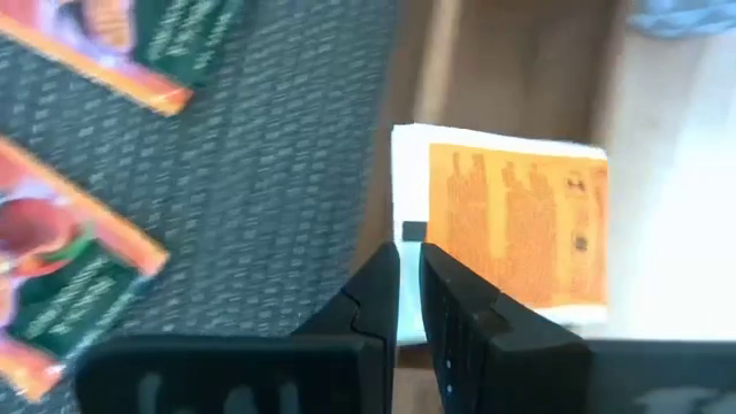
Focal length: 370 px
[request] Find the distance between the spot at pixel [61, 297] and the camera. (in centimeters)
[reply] Approximately 13.3 cm.
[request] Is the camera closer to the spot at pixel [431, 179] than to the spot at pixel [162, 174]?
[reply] Yes.
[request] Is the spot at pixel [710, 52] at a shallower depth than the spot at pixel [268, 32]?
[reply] No.
